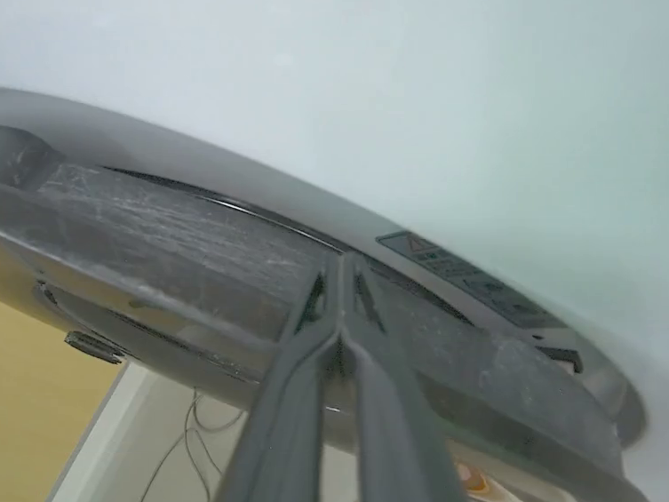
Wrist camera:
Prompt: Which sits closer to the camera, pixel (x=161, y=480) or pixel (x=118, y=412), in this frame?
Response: Pixel (x=161, y=480)

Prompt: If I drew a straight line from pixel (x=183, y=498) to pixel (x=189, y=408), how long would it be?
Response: 19 cm

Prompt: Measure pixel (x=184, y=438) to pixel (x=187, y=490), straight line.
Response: 12 cm

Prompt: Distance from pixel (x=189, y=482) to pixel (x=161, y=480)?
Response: 9 cm

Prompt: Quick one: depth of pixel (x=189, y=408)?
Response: 102 cm

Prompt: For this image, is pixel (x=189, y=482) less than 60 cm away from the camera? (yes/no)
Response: No

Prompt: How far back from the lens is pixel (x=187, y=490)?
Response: 90 cm

